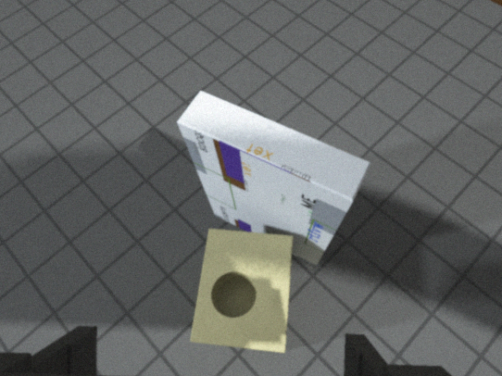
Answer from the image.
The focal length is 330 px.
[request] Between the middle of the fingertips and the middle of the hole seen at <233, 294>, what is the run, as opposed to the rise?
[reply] Approx. 3.0 cm
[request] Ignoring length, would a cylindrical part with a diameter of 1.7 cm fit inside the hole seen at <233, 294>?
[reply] Yes
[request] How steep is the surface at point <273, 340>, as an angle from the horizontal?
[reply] Approx. 0 degrees
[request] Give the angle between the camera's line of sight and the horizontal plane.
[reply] Approx. 63 degrees
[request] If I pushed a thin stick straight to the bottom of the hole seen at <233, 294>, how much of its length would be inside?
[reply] Approx. 1.7 cm
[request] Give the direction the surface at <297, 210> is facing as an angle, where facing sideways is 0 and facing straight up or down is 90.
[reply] Approx. 0 degrees
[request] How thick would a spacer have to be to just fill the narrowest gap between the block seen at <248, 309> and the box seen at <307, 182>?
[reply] Approx. 0.4 cm
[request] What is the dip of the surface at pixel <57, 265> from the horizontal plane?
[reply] Approx. 0 degrees
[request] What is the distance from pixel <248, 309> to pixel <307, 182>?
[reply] Approx. 9.0 cm
